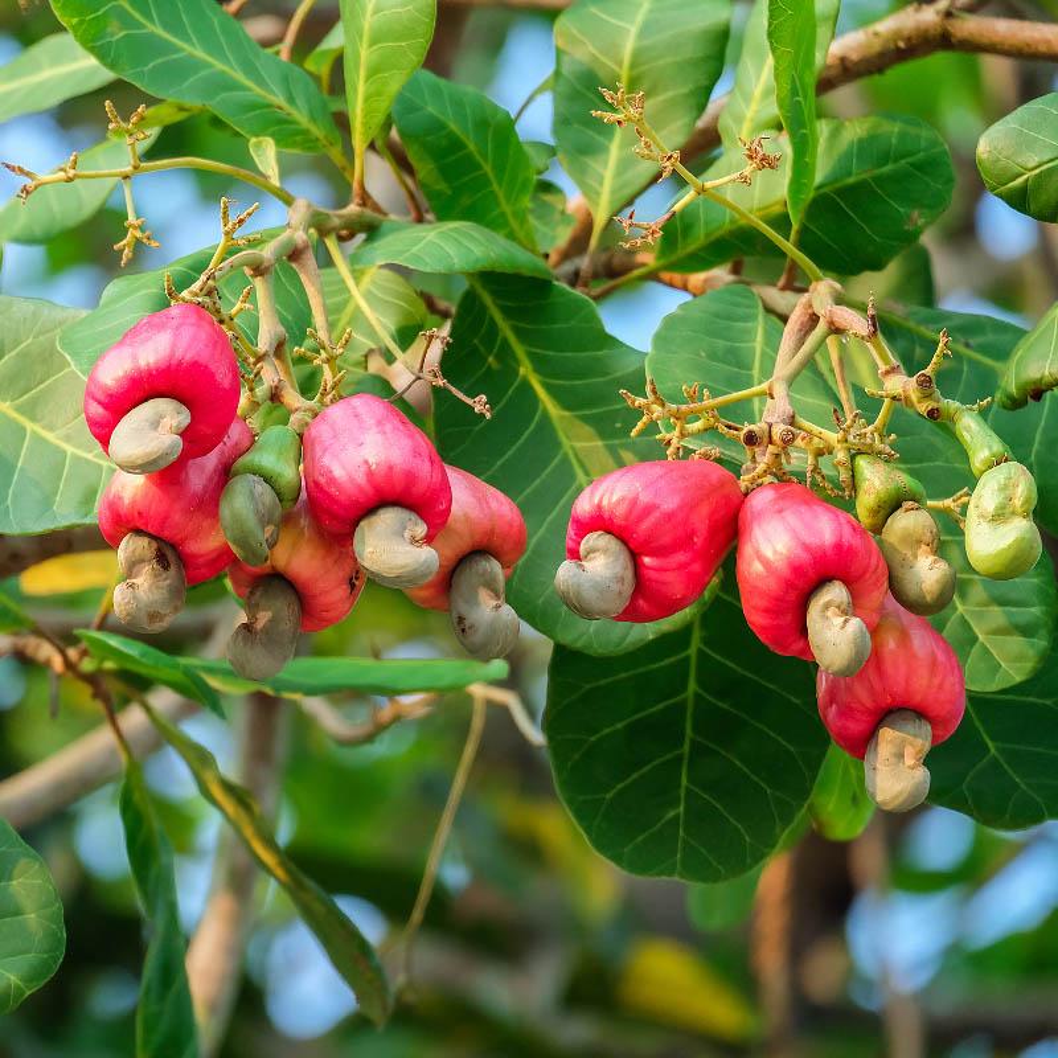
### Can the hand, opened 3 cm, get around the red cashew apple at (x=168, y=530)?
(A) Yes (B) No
(B)

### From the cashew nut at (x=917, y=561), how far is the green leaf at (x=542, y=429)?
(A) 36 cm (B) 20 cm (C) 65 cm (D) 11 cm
(B)

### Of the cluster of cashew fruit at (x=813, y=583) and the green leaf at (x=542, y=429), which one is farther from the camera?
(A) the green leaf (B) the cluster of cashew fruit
(A)

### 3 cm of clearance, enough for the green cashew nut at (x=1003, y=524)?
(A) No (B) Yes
(B)

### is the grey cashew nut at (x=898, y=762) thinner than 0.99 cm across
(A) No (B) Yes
(A)

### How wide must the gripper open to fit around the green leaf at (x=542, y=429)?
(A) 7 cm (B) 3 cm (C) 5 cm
(A)

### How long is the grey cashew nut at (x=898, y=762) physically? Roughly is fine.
3 cm

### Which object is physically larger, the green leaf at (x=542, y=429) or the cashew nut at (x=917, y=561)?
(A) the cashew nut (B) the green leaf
(B)

